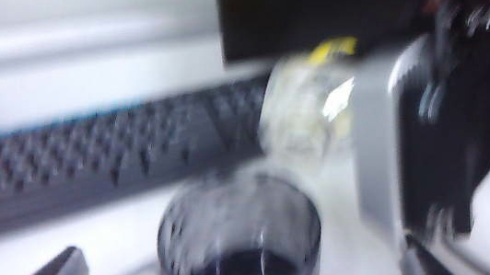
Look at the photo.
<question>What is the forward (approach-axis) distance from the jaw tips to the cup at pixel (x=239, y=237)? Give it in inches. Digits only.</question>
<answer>4</answer>
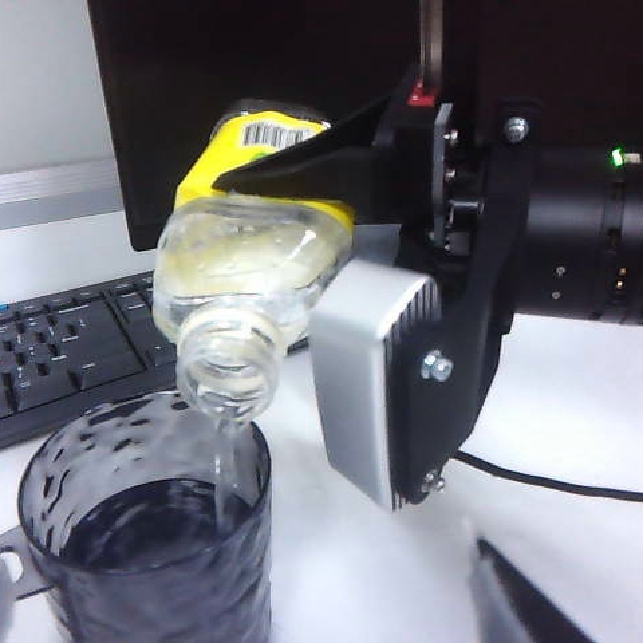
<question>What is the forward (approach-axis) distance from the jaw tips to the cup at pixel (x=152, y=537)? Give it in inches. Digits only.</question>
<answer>4</answer>
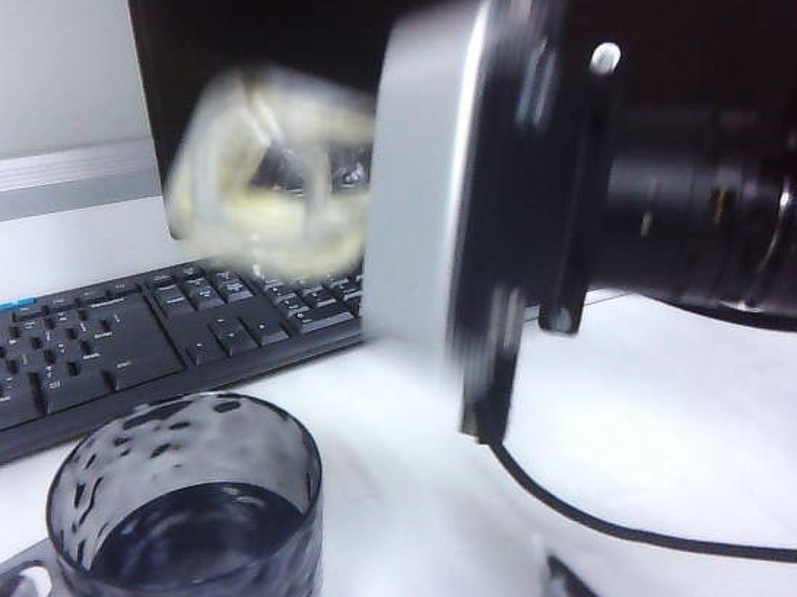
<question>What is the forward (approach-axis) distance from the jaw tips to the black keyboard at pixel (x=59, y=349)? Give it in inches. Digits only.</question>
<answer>10</answer>
